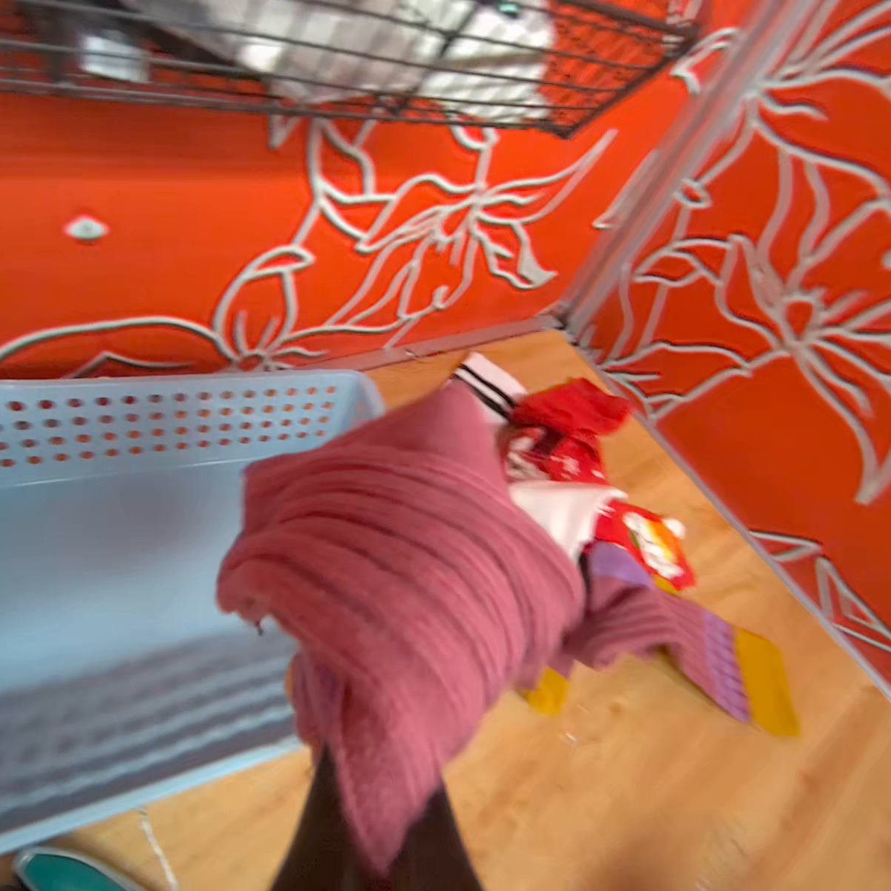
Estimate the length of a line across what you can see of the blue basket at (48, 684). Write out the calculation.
Actual size ≈ 21.0 cm
Edge pixels: (17, 382), (33, 841)
Size in the image = √((33 - 17)² + (841 - 382)²) = 459 px
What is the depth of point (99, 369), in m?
0.38
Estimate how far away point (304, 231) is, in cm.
39.0
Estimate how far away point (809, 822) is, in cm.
35.2
